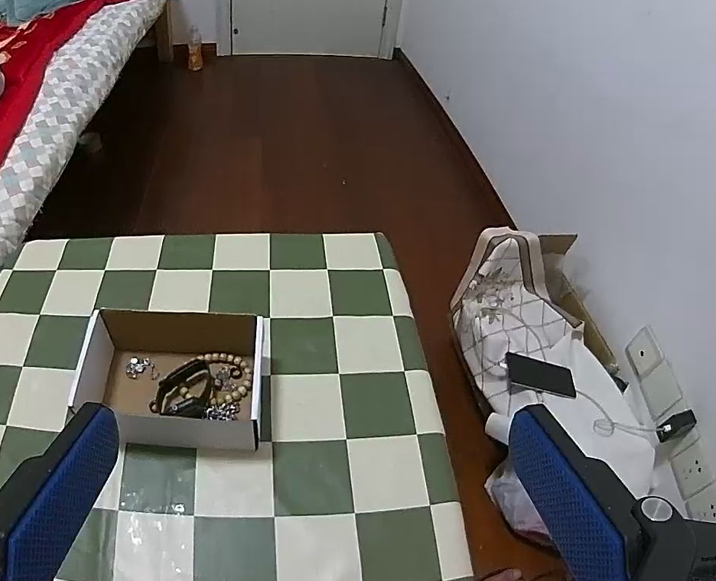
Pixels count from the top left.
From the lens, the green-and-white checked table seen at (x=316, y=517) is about 40.3 cm away.
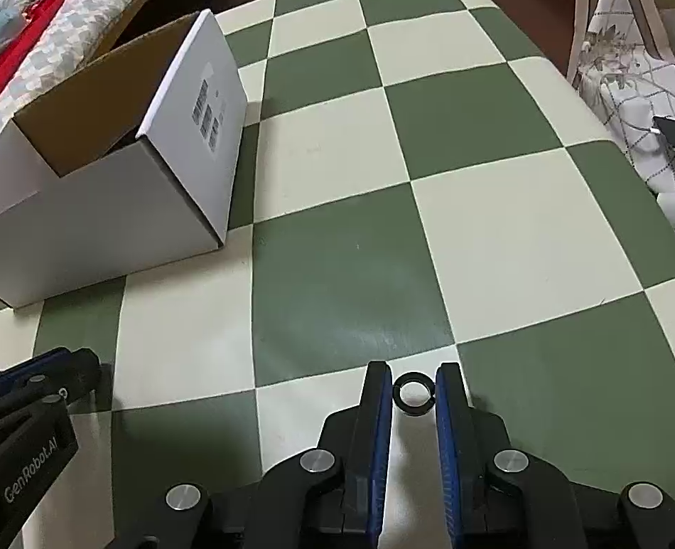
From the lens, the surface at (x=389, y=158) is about 20.0 cm away.
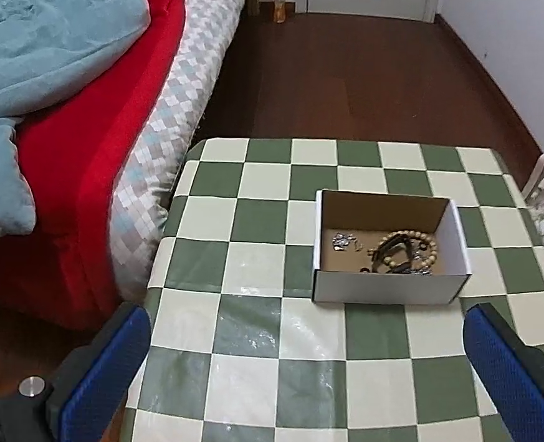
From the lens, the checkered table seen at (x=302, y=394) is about 37.6 cm away.
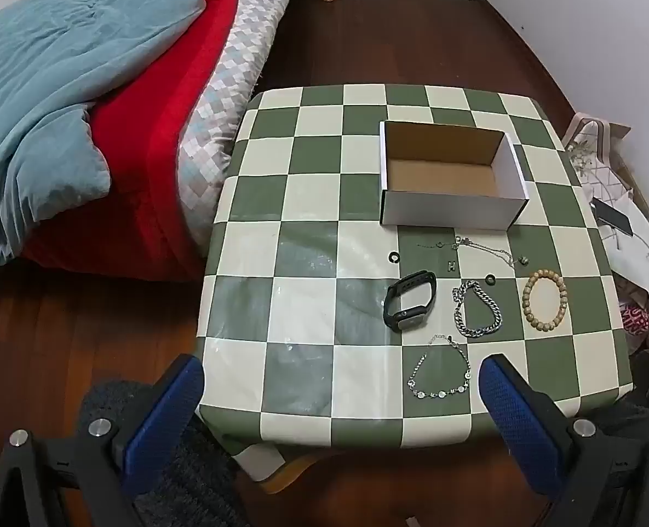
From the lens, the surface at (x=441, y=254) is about 39.2 cm away.
